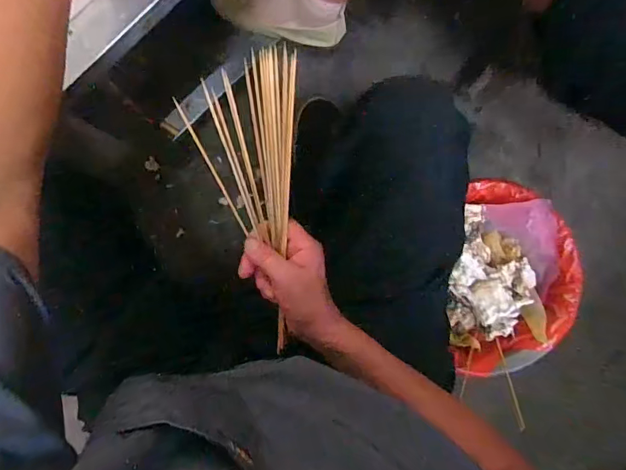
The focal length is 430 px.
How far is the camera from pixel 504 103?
82.7 centimetres

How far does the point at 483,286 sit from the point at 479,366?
0.11m

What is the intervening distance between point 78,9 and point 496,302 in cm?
58.6

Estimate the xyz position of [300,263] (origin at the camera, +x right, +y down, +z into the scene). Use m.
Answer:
(-0.013, 0.028, 0.423)

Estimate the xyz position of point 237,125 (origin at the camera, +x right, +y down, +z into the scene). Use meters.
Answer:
(-0.066, -0.096, 0.380)

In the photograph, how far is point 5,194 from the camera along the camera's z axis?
0.24 m

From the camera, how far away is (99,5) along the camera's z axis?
1.165ft

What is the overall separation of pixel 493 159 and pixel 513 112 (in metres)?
0.10

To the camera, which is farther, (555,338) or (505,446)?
(555,338)

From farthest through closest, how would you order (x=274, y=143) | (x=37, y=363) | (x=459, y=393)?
(x=459, y=393) > (x=274, y=143) > (x=37, y=363)

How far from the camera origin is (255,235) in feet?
1.43

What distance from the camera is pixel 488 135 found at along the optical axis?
867 mm

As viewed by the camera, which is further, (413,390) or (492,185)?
(492,185)

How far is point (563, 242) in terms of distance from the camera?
23.95 inches

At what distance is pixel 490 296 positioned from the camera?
61.3 centimetres

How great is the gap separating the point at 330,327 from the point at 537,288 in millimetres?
382

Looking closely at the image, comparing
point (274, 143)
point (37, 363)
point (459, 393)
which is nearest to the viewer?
point (37, 363)

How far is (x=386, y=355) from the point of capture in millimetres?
442

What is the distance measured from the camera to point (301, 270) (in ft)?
1.38

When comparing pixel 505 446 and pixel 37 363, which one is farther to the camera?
pixel 505 446

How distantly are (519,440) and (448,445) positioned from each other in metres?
0.21

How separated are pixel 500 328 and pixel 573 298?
10.6 centimetres

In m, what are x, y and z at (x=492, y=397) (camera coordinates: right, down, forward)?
(0.237, 0.215, 0.577)
